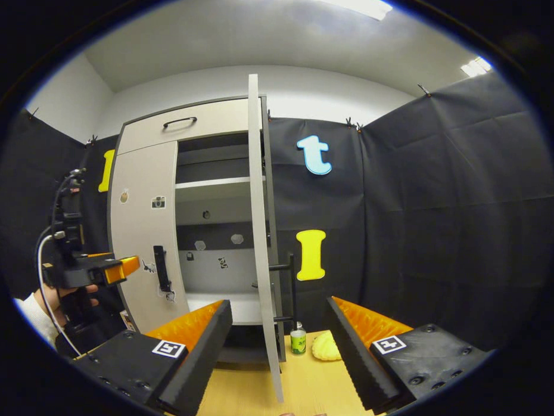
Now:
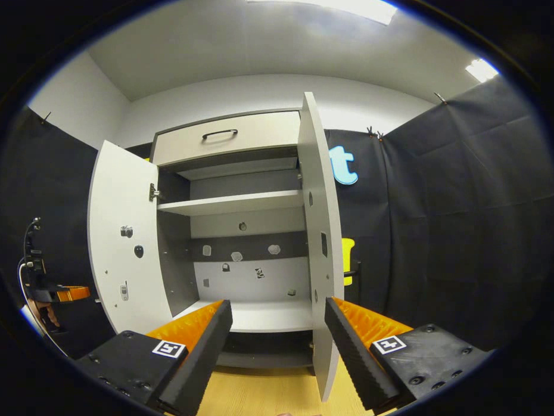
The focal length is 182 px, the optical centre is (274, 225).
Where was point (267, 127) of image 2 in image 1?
[229, 113]
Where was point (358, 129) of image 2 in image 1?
[336, 119]
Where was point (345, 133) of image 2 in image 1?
[322, 123]
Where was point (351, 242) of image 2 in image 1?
[322, 234]
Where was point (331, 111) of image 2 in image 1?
[309, 101]
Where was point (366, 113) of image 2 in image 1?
[346, 104]
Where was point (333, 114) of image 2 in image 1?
[310, 104]
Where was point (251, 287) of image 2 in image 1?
[214, 277]
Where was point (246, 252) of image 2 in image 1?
[209, 241]
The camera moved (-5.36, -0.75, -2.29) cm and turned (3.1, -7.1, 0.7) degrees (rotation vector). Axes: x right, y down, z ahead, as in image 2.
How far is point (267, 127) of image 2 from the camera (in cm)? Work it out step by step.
Same point in image 1: (229, 113)
Lens distortion: too large to triangulate
Estimated depth ≈ 42.1 cm
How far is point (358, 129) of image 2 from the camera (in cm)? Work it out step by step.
Same point in image 1: (336, 119)
Lens distortion: too large to triangulate
Estimated depth ≈ 87.6 cm
